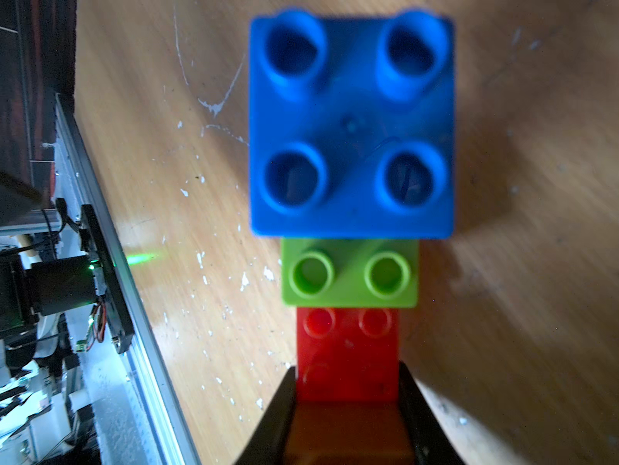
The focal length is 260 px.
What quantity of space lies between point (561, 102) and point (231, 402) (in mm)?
236

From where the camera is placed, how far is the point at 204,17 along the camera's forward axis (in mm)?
160

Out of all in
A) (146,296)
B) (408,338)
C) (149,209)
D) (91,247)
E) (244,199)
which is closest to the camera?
(408,338)

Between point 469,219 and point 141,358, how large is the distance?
1.317ft

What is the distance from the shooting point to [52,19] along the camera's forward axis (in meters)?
0.410

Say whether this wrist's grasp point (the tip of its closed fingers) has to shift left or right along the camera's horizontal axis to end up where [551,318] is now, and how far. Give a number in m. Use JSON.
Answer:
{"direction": "right", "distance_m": 0.055}

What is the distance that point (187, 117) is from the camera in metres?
0.189

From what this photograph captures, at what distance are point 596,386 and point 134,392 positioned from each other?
479 millimetres

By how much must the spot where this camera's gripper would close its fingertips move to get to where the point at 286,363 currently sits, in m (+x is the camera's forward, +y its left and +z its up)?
(0.053, 0.023, -0.018)

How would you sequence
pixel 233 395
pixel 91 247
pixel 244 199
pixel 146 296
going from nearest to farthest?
pixel 244 199 → pixel 233 395 → pixel 146 296 → pixel 91 247

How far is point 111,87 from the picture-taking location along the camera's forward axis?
0.297 m

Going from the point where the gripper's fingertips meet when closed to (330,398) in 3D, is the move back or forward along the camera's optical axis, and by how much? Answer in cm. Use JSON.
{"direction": "back", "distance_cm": 2.2}

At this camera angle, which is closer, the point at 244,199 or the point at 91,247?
the point at 244,199

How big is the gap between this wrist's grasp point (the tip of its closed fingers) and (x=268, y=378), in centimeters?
8.2

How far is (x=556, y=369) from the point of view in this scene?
65 mm

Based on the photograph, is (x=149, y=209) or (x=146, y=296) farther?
(x=146, y=296)

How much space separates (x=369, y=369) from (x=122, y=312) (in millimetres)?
384

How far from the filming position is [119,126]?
295mm

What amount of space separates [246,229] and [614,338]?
5.98 inches

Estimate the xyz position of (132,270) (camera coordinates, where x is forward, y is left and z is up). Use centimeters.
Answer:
(32.8, 20.4, -4.1)

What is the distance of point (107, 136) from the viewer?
1.071ft

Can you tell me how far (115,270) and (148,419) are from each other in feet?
0.598

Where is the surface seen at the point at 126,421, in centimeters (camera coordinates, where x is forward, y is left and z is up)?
(44.4, 28.4, -27.6)

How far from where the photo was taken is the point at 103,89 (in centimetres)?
31.6

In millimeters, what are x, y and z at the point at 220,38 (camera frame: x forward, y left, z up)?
(151, 49, 101)

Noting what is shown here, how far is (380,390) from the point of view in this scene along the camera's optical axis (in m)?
0.071
